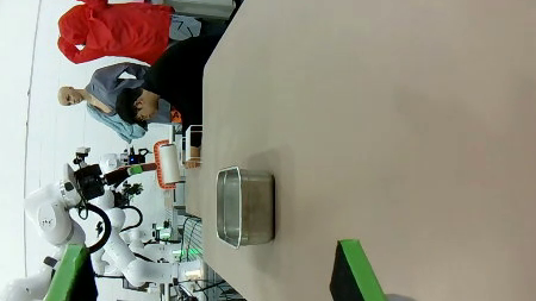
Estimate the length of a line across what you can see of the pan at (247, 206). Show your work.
Actual size: about 11.2 cm
Edge pixels: (245, 169), (245, 245)
Apparent size = 245 - 169 = 76 px
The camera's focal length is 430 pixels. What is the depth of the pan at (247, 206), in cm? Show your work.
Depth = focal length * actual size / apparent size = 430 * 11.2 / 76 = 63.4 cm
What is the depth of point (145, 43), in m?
3.325
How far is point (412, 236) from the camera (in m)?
0.316
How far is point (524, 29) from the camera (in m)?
0.208
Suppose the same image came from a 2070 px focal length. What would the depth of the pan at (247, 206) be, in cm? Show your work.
Depth = focal length * actual size / apparent size = 2070 * 11.2 / 76 = 305.1 cm
